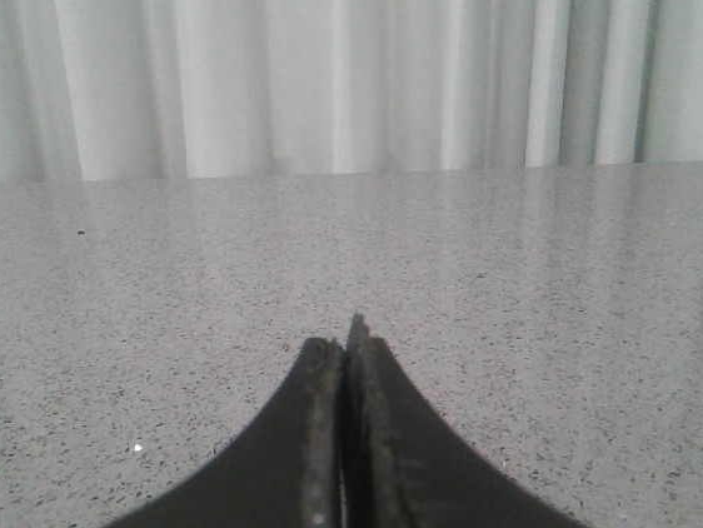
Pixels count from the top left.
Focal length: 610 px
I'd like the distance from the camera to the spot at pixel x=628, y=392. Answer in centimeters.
29.5 cm
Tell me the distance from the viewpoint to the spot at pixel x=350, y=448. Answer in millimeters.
100 mm
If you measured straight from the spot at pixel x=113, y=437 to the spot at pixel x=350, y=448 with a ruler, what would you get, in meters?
0.209 m
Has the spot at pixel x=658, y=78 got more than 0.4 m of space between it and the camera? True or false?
true
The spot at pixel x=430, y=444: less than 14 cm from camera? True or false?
true
